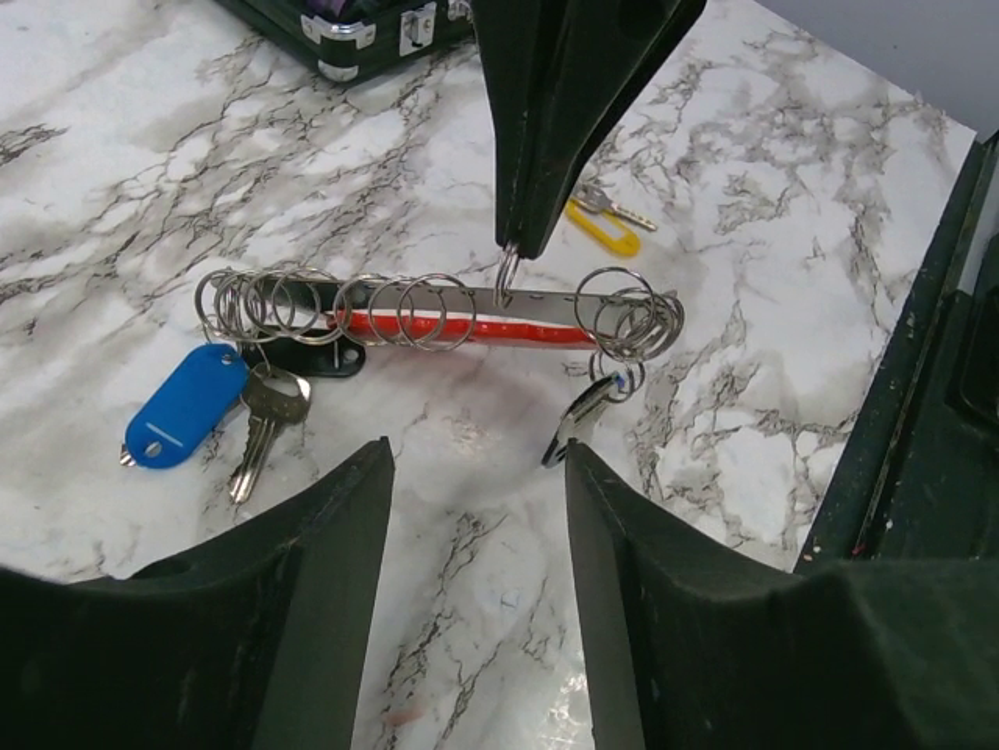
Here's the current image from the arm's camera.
When the tag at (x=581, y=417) is moved to the blue-tagged key at (x=199, y=391), does it go right or left in the photo? -> left
Is the straight-line distance from the robot's fingertips to the silver key at (x=275, y=410) more than 0.08 meters? Reply YES or NO. -> YES
If the gripper were moved 0.1 meters forward, would its fingertips stop short of the blue-tagged key at (x=199, y=391)? Reply YES or NO. -> NO
